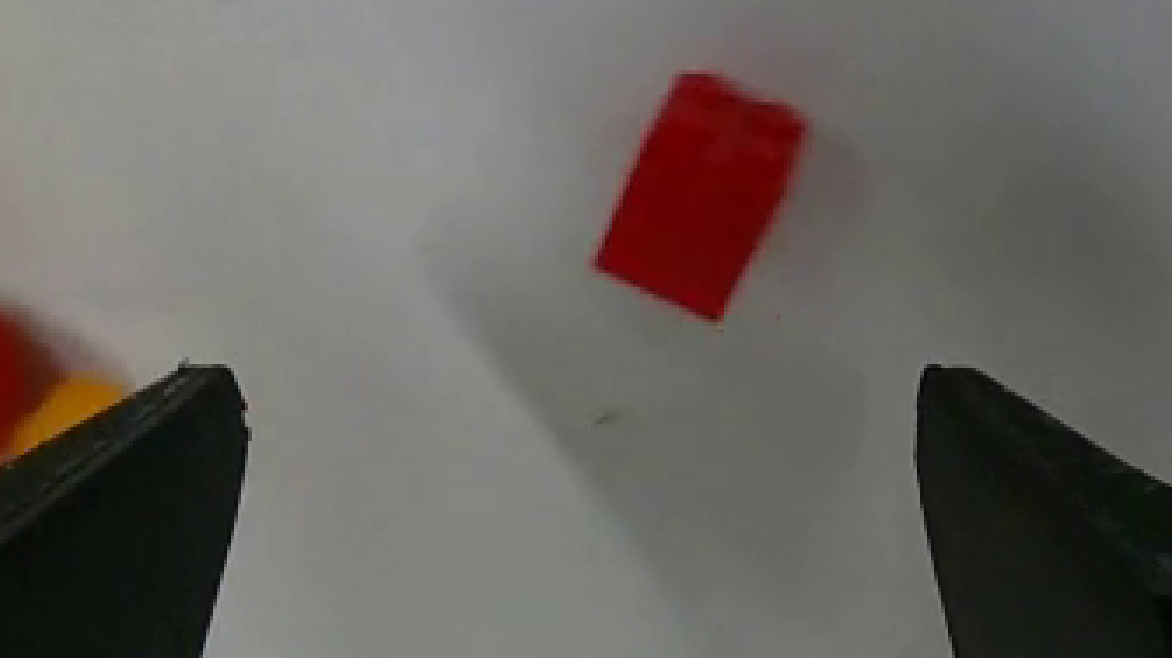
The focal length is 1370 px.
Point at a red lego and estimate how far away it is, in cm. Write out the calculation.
Pixel: (718, 159)
Opposite edges: (654, 295), (747, 95)
Span in pixels = sqrt((747 - 654)^2 + (295 - 95)^2) = 221 px
Real span: about 2.4 cm
Distance from the camera = focal length * real span / span in pixels = 1370 * 2.4 / 221 = 14.9 cm
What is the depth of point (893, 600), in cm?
18.8
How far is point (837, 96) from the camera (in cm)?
15.1
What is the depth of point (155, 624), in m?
0.124
